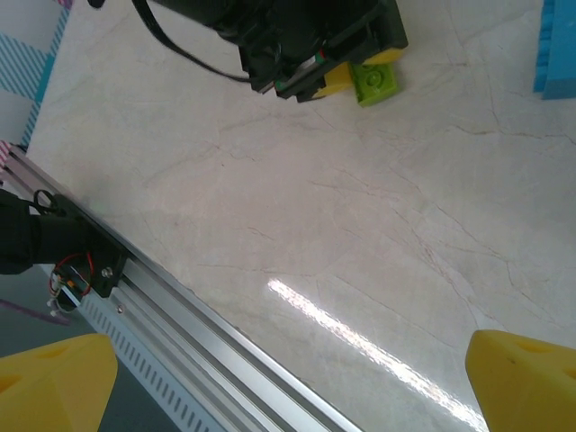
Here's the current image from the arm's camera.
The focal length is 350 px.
- Does dragging the light blue lego at pixel (554, 81) rightward take it away from the middle of the image?
- yes
- Imagine arms parked at each side of the frame. Which arm, left or right, would need to stretch less to reach the light blue lego at pixel (554, 81)?
- right
